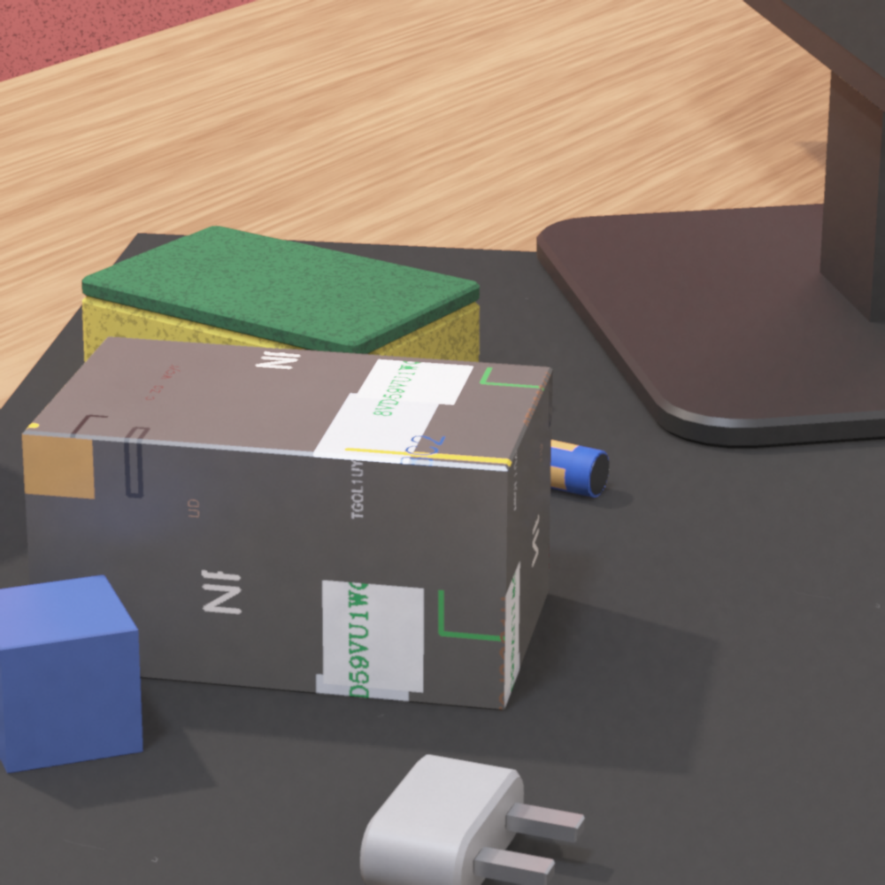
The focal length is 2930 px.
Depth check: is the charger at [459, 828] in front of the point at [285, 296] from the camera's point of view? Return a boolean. true
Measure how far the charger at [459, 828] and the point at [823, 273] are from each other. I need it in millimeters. 437 millimeters
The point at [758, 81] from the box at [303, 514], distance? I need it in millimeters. 657 millimeters
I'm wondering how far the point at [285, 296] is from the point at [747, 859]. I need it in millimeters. 316 millimeters
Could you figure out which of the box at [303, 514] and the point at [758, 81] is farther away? the point at [758, 81]
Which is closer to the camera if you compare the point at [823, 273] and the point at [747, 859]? the point at [747, 859]
